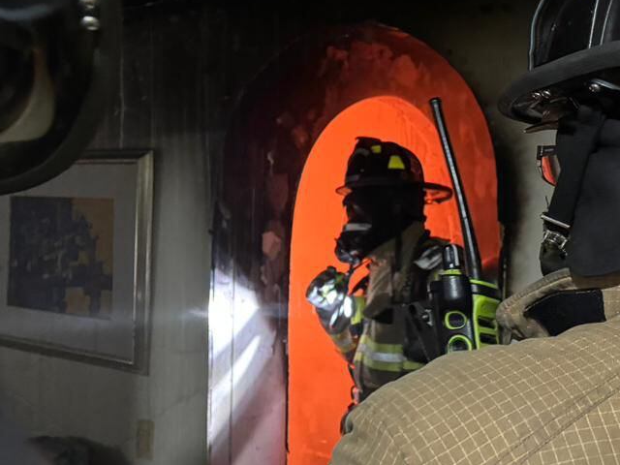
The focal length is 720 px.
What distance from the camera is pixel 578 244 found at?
0.70 m

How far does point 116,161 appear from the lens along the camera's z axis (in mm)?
2060

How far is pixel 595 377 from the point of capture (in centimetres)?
56

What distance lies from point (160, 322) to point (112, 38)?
1.73 m

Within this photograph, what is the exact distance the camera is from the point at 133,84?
2.09 m

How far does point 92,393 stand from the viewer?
2.03 meters

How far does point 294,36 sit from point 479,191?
0.67 m

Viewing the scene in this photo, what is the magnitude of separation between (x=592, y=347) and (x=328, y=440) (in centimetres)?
144

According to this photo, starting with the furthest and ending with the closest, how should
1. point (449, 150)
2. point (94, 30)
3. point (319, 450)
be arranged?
point (319, 450), point (449, 150), point (94, 30)

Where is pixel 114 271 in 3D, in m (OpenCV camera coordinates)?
(-0.56, 0.11, 2.07)

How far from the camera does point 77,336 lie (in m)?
1.99

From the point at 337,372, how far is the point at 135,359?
0.58 m

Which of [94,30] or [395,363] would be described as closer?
[94,30]

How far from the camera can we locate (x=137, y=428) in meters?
2.08

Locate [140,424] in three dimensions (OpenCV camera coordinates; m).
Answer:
(-0.48, 0.54, 2.08)

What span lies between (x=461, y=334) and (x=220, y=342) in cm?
77

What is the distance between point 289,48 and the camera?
184 cm

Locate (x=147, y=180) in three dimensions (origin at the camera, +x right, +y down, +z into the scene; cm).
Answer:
(-47, -15, 207)

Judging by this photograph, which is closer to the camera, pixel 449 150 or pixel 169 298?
pixel 449 150

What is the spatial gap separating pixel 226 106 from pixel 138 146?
0.98ft

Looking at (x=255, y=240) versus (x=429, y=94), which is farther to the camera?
(x=255, y=240)

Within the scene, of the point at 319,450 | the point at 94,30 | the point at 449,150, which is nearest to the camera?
the point at 94,30

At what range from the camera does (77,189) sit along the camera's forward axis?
193cm
